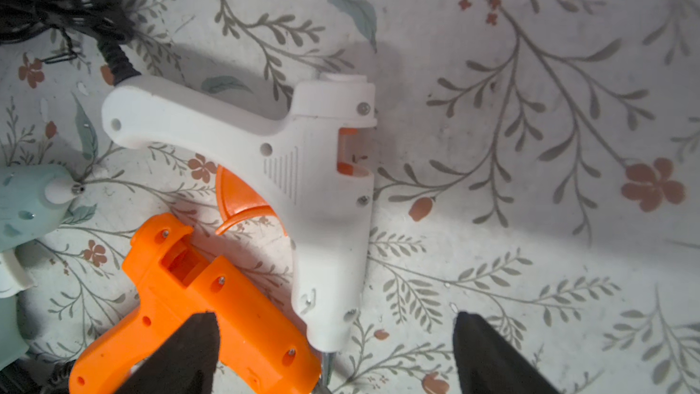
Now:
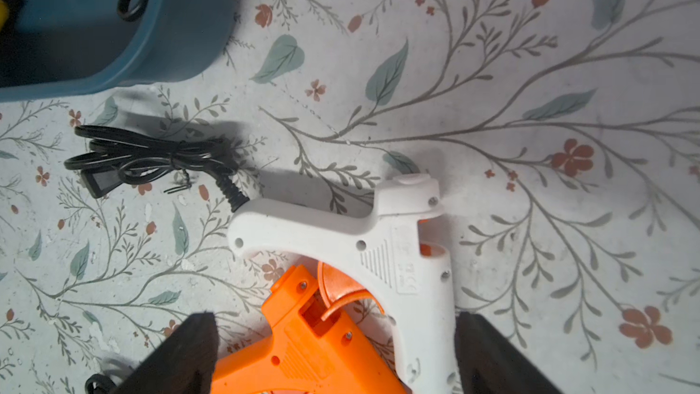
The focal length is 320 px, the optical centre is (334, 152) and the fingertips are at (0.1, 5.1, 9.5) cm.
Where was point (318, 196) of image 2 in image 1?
[249, 62]
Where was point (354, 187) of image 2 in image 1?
[292, 44]
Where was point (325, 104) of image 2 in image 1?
out of view
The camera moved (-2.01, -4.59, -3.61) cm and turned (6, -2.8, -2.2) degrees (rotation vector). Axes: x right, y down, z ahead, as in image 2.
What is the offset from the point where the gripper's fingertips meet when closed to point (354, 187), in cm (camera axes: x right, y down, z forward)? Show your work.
In image 1: (292, 44)
Lens distortion: small, but non-square pixels can throw off triangulation
Depth by eye ~ 17.4 cm
Right of the camera = (x - centre x) * depth / focal length = (354 - 334) * 17.4 / 320 = 1.1 cm
Down from the camera = (y - centre y) * depth / focal length = (187 - 152) * 17.4 / 320 = 1.9 cm
Offset = (right, down, depth) - fingertips = (1.1, 1.9, 17.4) - (0.1, 5.1, 9.5) = (1.0, -3.2, 7.9) cm
If I closed now, would that point be between the fingertips? no
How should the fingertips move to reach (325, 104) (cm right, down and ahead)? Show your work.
In image 1: out of view, so can't triangulate
Depth by eye ~ 17.4 cm
Right of the camera ~ -0.5 cm
Down from the camera ~ -2.4 cm
Offset = (right, down, depth) - fingertips = (-0.5, -2.4, 17.4) - (0.1, 5.1, 9.5) = (-0.6, -7.5, 7.9) cm
If I closed now, would that point be between the fingertips? no
